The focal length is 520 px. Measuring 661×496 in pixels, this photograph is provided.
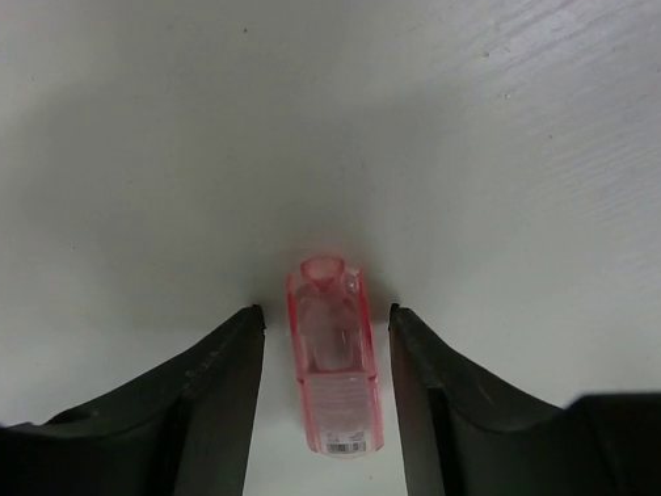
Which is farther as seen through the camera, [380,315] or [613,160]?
[380,315]

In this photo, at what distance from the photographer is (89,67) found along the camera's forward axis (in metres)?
0.104

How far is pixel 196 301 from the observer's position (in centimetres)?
14.3

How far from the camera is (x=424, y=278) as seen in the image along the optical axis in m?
0.143

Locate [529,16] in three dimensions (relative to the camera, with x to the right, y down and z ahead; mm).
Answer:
(40, -46, 101)

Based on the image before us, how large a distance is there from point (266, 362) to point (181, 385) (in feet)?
0.243

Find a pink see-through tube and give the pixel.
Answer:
(333, 364)

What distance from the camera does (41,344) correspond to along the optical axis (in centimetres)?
15.1

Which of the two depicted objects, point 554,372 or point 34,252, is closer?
point 34,252

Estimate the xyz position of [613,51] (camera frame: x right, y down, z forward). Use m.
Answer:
(0.060, -0.041, 0.106)

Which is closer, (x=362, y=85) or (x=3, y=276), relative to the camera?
(x=362, y=85)

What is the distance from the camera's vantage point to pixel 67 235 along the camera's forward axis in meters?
0.128

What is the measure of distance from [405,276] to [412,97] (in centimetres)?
5.1

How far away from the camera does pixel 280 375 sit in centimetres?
16.5

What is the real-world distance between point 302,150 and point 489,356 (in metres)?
0.094

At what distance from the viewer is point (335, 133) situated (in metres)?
0.115

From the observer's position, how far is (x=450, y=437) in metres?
0.067

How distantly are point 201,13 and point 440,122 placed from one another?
0.177 feet
